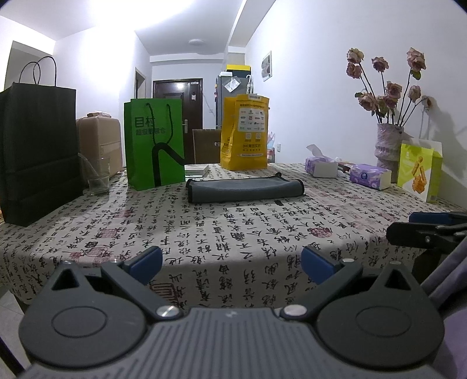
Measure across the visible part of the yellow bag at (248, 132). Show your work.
Actual size ≈ 19.4 cm
Opposite edges: (221, 132), (267, 133)
Apparent size = √((267 - 221)² + (133 - 132)²) = 46 px
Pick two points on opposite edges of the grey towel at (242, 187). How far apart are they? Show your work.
Actual size ≈ 29.2 cm
Opposite edges: (187, 192), (303, 183)
Apparent size = √((303 - 187)² + (192 - 183)²) = 116 px
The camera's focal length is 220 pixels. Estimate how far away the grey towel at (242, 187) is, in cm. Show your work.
Depth = focal length × actual size / apparent size = 220 × 29.2 / 116 = 55.4 cm
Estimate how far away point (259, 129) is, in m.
0.84
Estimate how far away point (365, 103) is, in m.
0.62
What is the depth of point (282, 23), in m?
1.71
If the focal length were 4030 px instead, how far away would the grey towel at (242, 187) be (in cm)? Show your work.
Depth = focal length × actual size / apparent size = 4030 × 29.2 / 116 = 1014.4 cm
